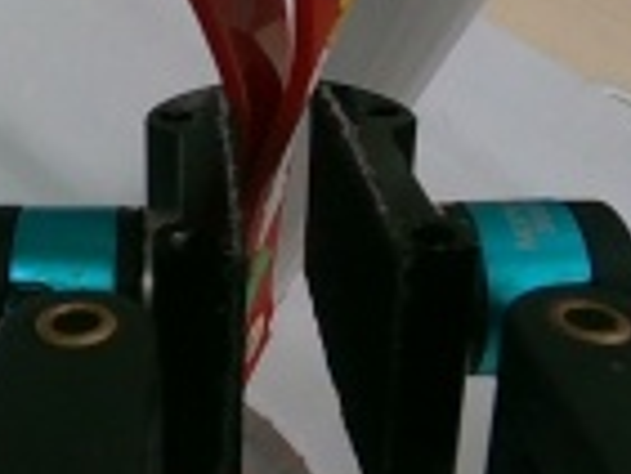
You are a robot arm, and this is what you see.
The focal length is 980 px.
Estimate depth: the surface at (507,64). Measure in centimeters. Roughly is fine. 29 cm
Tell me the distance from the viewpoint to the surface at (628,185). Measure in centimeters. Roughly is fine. 28 cm
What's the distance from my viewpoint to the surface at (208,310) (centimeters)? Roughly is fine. 8 cm
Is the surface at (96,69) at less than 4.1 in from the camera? no
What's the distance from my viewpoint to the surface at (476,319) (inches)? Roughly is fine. 3 in
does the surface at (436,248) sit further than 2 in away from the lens yes
